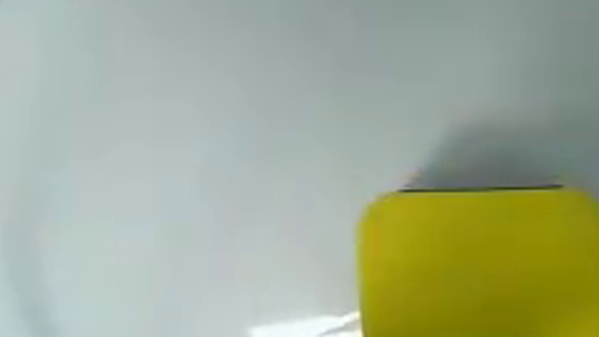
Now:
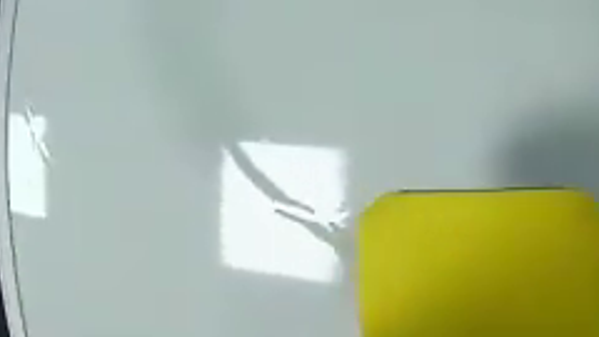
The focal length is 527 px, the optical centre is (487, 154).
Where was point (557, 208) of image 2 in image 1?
moved
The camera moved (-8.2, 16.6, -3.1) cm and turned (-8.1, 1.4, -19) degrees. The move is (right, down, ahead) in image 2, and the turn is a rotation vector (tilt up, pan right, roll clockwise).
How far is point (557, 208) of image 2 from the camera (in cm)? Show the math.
In image 1: it moved, so can't triangulate
Depth ≈ 9.5 cm
